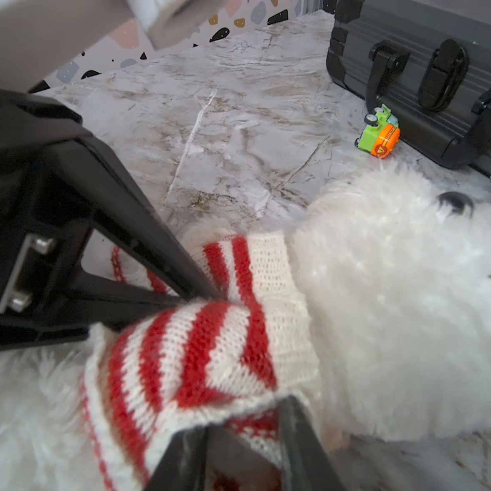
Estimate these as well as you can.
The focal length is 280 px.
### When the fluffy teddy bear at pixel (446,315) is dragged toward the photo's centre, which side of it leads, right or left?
left

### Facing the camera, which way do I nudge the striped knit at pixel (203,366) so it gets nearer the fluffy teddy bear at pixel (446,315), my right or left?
left

